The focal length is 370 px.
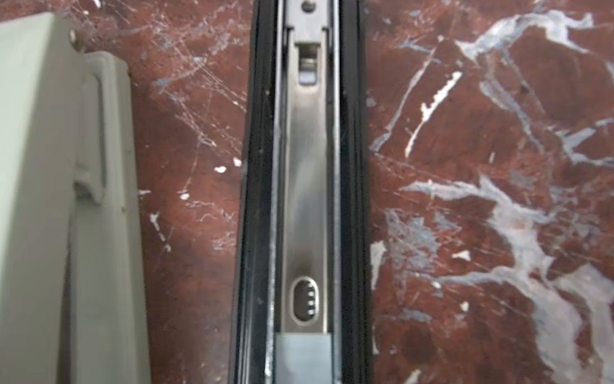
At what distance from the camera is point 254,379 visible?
3.24 inches

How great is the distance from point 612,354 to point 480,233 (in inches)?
1.78

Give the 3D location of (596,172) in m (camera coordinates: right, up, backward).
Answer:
(0.087, 0.006, -0.115)

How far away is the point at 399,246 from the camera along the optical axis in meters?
0.116

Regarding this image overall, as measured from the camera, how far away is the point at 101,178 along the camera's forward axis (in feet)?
0.383

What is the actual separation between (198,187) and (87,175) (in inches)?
1.29

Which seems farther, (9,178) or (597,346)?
(597,346)

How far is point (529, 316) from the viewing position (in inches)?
4.32

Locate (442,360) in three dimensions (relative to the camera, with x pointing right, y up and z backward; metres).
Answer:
(0.039, -0.046, -0.110)

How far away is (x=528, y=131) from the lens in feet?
0.390

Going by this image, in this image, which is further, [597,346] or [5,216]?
[597,346]

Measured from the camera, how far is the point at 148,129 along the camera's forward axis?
12.9 cm

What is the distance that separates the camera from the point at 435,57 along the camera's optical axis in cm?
12.5

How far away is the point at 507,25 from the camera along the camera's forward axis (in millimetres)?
125

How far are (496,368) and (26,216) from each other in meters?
0.128

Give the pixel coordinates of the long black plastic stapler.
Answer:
(306,198)

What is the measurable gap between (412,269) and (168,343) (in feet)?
0.257
